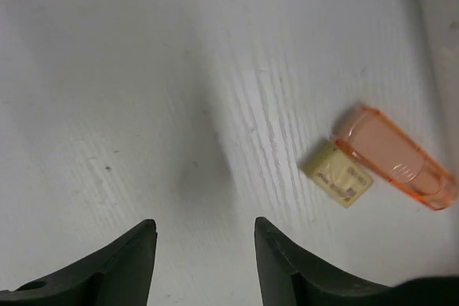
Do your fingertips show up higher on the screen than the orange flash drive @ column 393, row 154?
nope
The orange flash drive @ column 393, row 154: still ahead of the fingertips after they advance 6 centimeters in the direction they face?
nope
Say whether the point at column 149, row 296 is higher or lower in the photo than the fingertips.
lower
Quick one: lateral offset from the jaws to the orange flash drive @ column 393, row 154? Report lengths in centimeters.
right 10.1 centimeters
